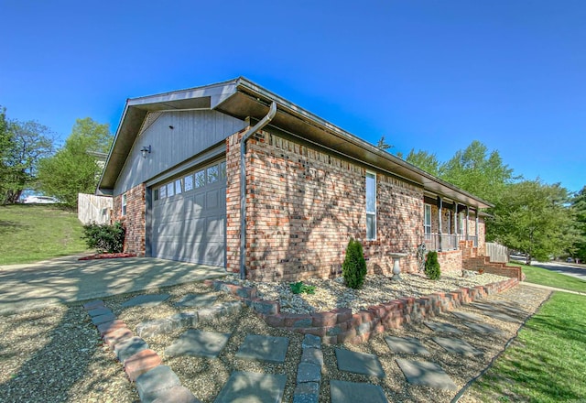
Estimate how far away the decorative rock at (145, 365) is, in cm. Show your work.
Edges: (126, 373), (157, 353)
Real size ≈ 28.9 cm
Size in the image = sqrt((157 - 126)^2 + (373 - 353)^2) = 37 px
Focal length ≈ 260 px
Distance = focal length * real size / size in the image = 260 * 28.9 / 37 = 203.1 cm
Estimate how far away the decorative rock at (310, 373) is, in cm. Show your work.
Edges: (297, 372), (321, 372)
Real size ≈ 21.2 cm
Size in the image = 321 - 297 = 24 px
Distance = focal length * real size / size in the image = 260 * 21.2 / 24 = 229.7 cm
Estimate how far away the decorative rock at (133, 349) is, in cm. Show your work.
Edges: (116, 355), (143, 339)
Real size ≈ 27.5 cm
Size in the image = sqrt((143 - 116)^2 + (355 - 339)^2) = 31 px
Distance = focal length * real size / size in the image = 260 * 27.5 / 31 = 230.6 cm
